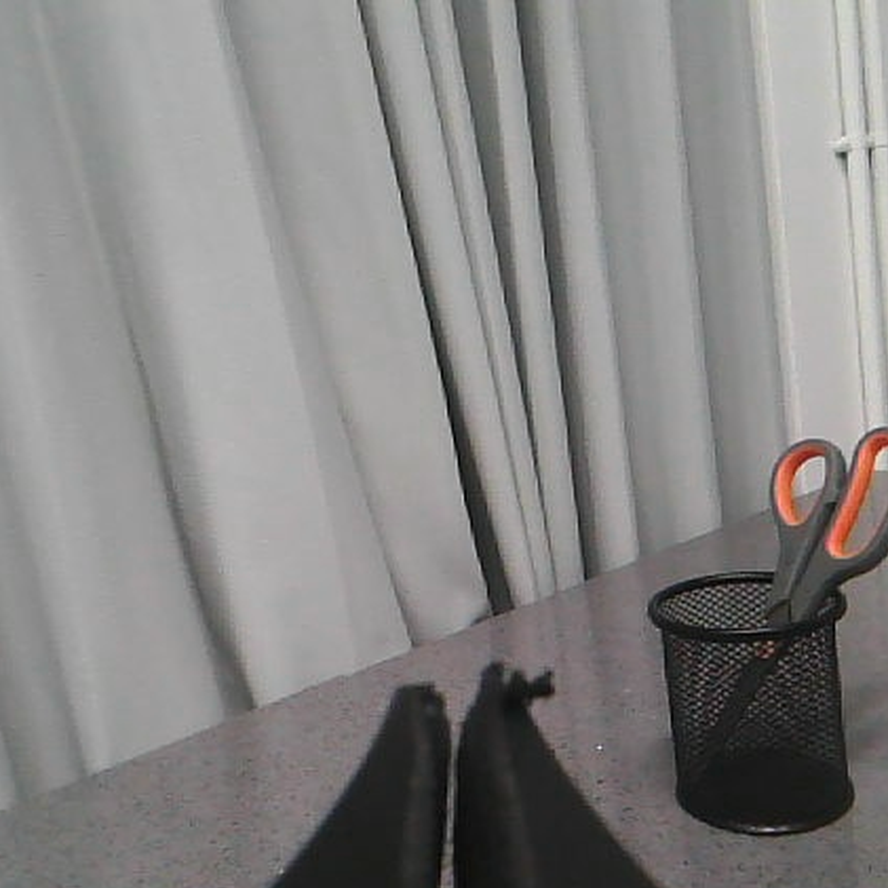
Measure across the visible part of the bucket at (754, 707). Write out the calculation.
Actual size ≈ 12.1 cm
Edges: (745, 572), (757, 831)
Apparent size = √((757 − 745)² + (831 − 572)²) = 259 px
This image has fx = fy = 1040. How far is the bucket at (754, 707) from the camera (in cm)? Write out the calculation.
Depth = focal length × actual size / apparent size = 1040 × 12.1 / 259 = 48.6 cm
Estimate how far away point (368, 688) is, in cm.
70.2
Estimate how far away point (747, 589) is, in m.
0.514
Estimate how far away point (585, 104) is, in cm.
81.1
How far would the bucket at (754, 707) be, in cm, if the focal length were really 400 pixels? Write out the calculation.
Depth = focal length × actual size / apparent size = 400 × 12.1 / 259 = 18.7 cm
